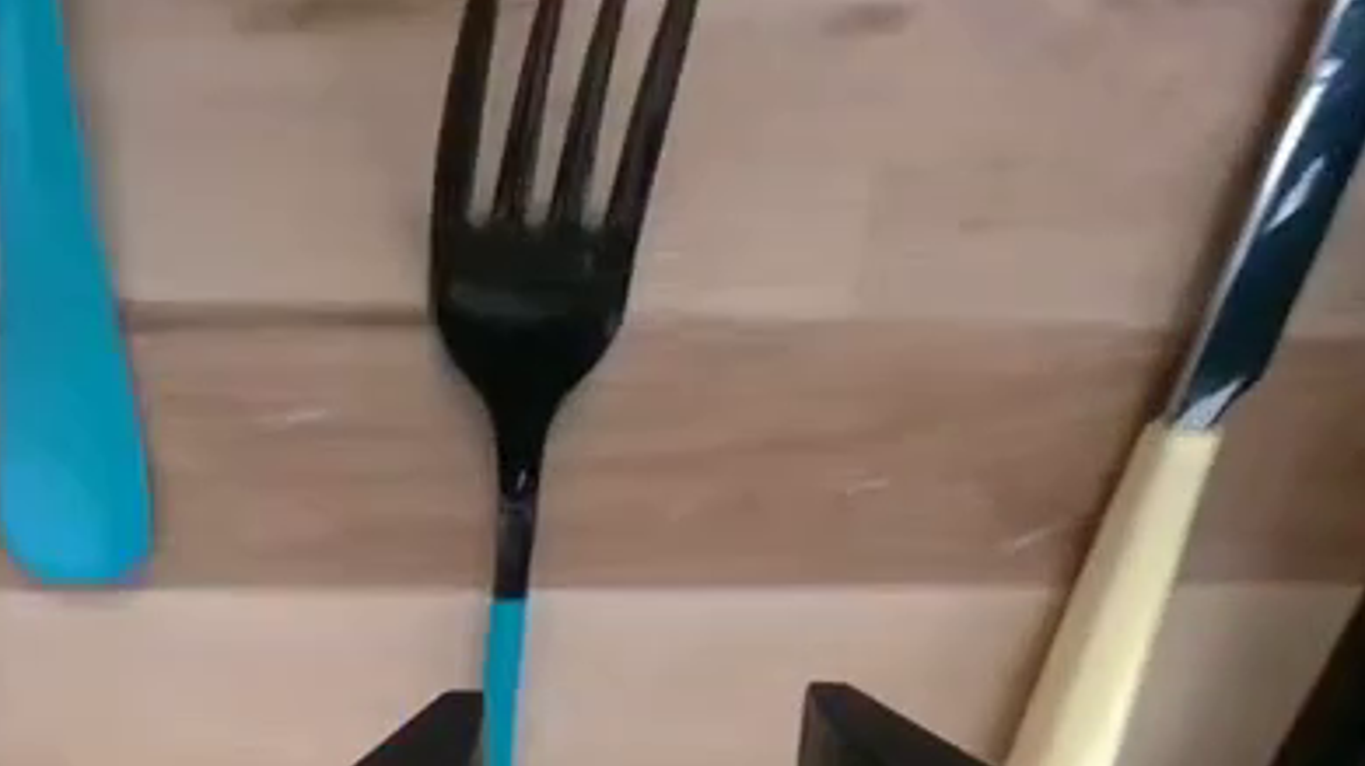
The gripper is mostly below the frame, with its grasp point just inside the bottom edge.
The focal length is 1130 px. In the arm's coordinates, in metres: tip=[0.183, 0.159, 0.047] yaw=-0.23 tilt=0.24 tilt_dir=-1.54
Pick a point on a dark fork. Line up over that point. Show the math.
Dark fork: pixel (530, 271)
Where the gripper would land: (570, 419)
Offset right in the image ≈ -0.006 m
Offset up in the image ≈ 0.023 m
Image right, in the arm's axes = (cos(yaw), sin(yaw)) = (cos(-0.23), sin(-0.23)) = (0.974, -0.228)
Image up, in the arm's axes = (-sin(yaw), cos(yaw)) = (0.228, 0.974)
Move = offset right · image right + offset up · image up = -0.006 · (0.974, -0.228) + 0.023 · (0.228, 0.974) = (-0.001, 0.024) m
New position = tip + move = (0.183, 0.159) + (-0.001, 0.024) = (0.182, 0.183) m
Length of the move = √((-0.001)² + 0.024²) = 0.024 m
Lined up before the move (within 0.02 m)? 0.024 ≥ 0.02, so no
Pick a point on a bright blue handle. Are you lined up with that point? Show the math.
Bright blue handle: pixel (71, 445)
Where the gripper would land: (570, 419)
Offset right in the image ≈ -0.067 m
Offset up in the image ≈ 0.003 m
Image right, in the arm's axes = (cos(yaw), sin(yaw)) = (cos(-0.23), sin(-0.23)) = (0.974, -0.228)
Image up, in the arm's axes = (-sin(yaw), cos(yaw)) = (0.228, 0.974)
Move = offset right · image right + offset up · image up = -0.067 · (0.974, -0.228) + 0.003 · (0.228, 0.974) = (-0.065, 0.018) m
New position = tip + move = (0.183, 0.159) + (-0.065, 0.018) = (0.118, 0.177) m
Length of the move = √((-0.065)² + 0.018²) = 0.067 m
Lined up (within 0.02 m)? 0.067 ≥ 0.02, so no
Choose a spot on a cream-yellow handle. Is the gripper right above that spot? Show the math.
Cream-yellow handle: pixel (1065, 746)
Where the gripper would land: (570, 419)
Offset right in the image ≈ 0.086 m
Offset up in the image ≈ -0.061 m
Image right, in the arm's axes = (cos(yaw), sin(yaw)) = (cos(-0.23), sin(-0.23)) = (0.974, -0.228)
Image up, in the arm's axes = (-sin(yaw), cos(yaw)) = (0.228, 0.974)
Move = offset right · image right + offset up · image up = 0.086 · (0.974, -0.228) + (-0.061) · (0.228, 0.974) = (0.070, -0.079) m
New position = tip + move = (0.183, 0.159) + (0.070, -0.079) = (0.253, 0.080) m
Length of the move = √(0.070² + (-0.079)²) = 0.106 m
Lined up (within 0.02 m)? 0.106 ≥ 0.02, so no
